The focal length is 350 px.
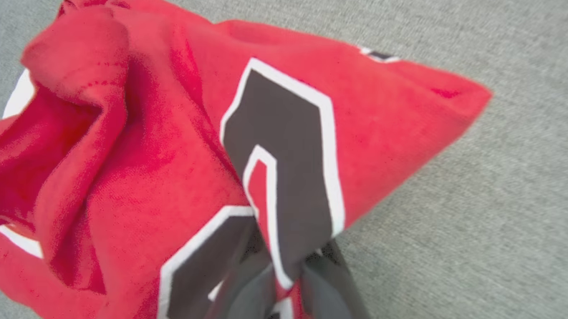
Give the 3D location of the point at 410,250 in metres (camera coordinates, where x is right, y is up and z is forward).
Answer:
(0.048, -0.035, 0.134)

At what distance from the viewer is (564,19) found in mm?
141

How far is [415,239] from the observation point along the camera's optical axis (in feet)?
0.440

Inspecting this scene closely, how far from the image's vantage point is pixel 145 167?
4.56 inches

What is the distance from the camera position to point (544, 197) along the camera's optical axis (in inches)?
4.96

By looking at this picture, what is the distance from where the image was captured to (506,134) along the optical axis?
135 millimetres

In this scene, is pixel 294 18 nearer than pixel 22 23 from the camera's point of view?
Yes

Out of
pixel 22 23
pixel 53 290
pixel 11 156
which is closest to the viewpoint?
pixel 11 156

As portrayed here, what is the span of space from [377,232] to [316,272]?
70 millimetres

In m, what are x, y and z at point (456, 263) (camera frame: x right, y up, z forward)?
(0.063, -0.038, 0.128)

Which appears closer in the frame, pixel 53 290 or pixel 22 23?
pixel 53 290

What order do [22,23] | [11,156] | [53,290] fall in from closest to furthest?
[11,156] < [53,290] < [22,23]

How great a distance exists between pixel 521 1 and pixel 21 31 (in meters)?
0.290

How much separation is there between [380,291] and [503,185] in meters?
0.060

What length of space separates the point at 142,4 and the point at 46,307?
156mm

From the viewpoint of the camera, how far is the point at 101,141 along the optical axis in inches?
4.55

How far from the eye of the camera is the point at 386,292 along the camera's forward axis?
0.133 m

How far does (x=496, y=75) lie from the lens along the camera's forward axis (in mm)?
141

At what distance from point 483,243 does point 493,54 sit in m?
0.076

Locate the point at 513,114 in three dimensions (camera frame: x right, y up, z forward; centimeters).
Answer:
(8.7, 1.7, 13.6)

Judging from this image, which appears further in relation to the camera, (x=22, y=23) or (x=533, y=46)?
(x=22, y=23)

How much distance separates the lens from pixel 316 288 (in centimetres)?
7.2
